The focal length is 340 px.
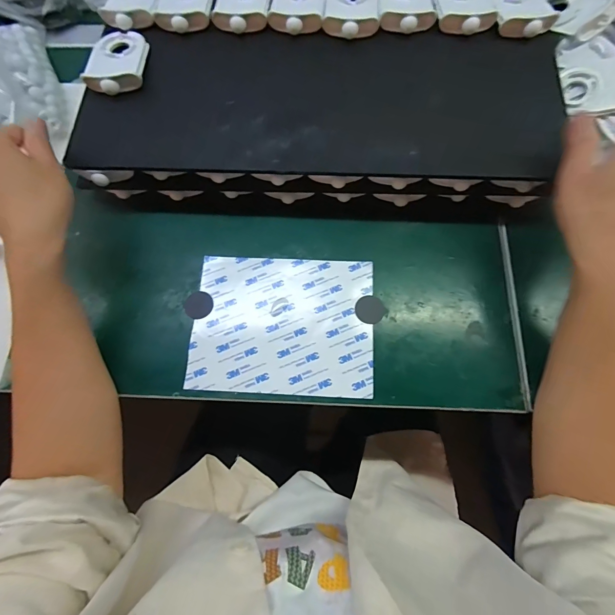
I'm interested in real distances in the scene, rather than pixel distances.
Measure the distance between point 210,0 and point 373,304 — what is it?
394 millimetres

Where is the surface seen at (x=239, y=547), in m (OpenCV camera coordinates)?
(-0.052, 0.184, 0.260)

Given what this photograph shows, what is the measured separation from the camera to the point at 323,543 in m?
0.27

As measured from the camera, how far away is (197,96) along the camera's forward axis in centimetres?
35.7

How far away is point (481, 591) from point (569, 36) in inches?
21.91

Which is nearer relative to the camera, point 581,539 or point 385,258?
point 581,539

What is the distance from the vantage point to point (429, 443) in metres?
0.54

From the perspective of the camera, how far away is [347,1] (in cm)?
38.0

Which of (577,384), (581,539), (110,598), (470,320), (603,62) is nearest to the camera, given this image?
(110,598)

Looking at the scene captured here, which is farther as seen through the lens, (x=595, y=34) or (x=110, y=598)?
(x=595, y=34)

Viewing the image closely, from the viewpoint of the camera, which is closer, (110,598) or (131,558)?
(110,598)

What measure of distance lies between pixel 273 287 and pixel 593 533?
31.6 centimetres

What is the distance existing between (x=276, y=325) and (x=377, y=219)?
0.16m

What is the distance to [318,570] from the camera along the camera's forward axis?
0.25 m

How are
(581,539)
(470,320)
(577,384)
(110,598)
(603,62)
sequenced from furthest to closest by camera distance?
(603,62), (470,320), (577,384), (581,539), (110,598)

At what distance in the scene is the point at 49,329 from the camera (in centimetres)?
27.2

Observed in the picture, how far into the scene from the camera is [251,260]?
35.7 centimetres

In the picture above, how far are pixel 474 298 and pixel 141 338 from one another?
1.095ft

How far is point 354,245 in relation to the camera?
362mm

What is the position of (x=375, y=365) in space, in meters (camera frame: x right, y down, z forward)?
(0.063, 0.055, 0.319)

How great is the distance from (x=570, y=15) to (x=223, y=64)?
408 millimetres

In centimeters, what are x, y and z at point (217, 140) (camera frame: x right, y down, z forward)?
(-8.8, -16.4, 33.5)

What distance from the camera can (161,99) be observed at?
359 millimetres
